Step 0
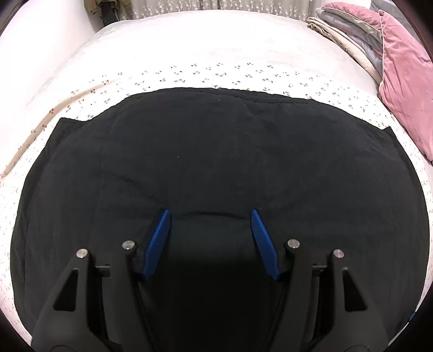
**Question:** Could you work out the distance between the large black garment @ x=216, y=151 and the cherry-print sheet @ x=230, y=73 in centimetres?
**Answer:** Between the large black garment @ x=216, y=151 and the cherry-print sheet @ x=230, y=73, the distance is 18.0cm.

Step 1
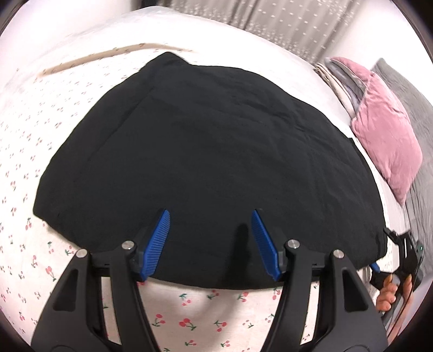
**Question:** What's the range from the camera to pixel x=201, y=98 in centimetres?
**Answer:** The distance between the lens and pixel x=201, y=98 is 22.0cm.

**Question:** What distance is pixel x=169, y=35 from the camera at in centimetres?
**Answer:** In camera coordinates, pixel x=169, y=35 has a depth of 47.0cm.

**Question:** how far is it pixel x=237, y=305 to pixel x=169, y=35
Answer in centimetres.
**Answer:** Straight-line distance, pixel x=237, y=305 to pixel x=169, y=35: 77.9cm.

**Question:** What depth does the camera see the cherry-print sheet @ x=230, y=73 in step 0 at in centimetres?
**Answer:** The camera's distance to the cherry-print sheet @ x=230, y=73 in step 0 comes out to 23.2cm.

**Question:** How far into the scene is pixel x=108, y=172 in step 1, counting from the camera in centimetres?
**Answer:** The z-distance from the camera to pixel x=108, y=172 in step 1 is 13.6cm.

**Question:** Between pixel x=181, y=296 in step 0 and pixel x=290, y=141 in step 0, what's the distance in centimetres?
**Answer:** The estimated distance from pixel x=290, y=141 in step 0 to pixel x=181, y=296 in step 0 is 14.9cm.

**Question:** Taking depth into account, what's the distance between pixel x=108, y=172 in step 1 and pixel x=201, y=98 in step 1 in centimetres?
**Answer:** Pixel x=108, y=172 in step 1 and pixel x=201, y=98 in step 1 sit about 15.6cm from each other.

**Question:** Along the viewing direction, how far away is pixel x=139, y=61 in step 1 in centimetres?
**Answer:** From the lens, pixel x=139, y=61 in step 1 is about 30.2cm away.

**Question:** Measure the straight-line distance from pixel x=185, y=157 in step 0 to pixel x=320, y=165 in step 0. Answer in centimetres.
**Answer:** Pixel x=185, y=157 in step 0 and pixel x=320, y=165 in step 0 sit about 11.5cm from each other.

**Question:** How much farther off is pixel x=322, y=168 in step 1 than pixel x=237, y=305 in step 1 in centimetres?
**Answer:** The depth of pixel x=322, y=168 in step 1 exceeds that of pixel x=237, y=305 in step 1 by 7.5cm.

